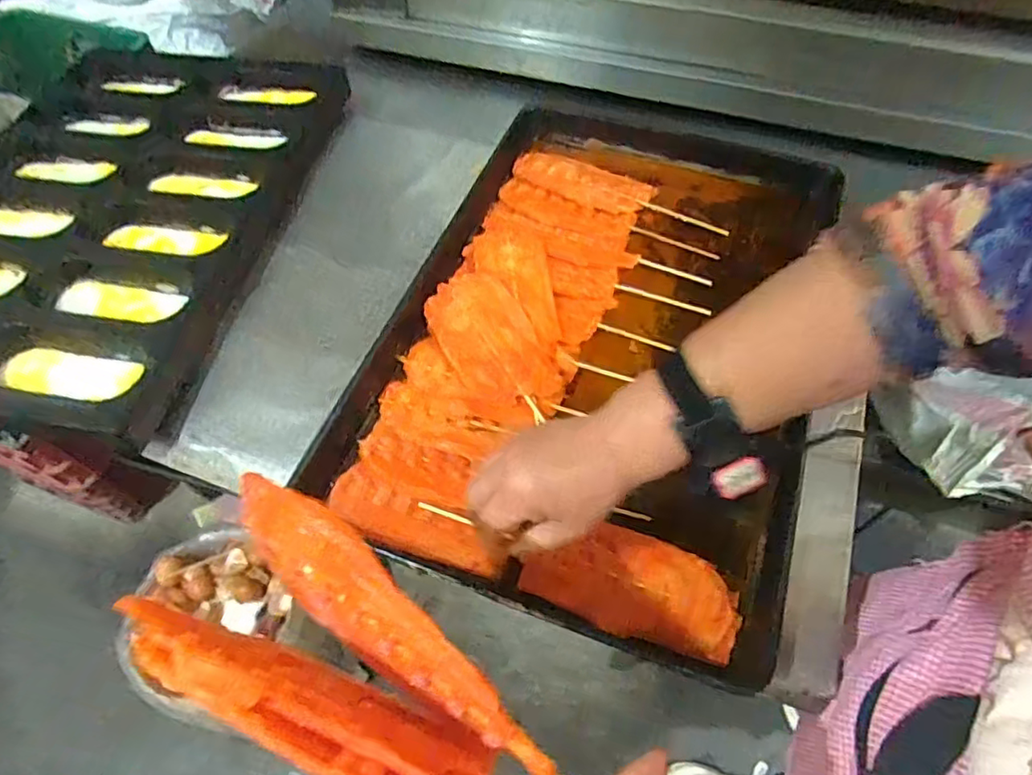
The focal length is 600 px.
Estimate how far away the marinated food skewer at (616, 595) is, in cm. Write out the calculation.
Edges: (526, 556), (740, 628)
Actual span ≈ 18.3 cm
Span in the image = √((740 − 526)² + (628 − 556)²) = 226 px
Distance = focal length × actual span / span in the image = 600 × 18.3 / 226 = 48.6 cm
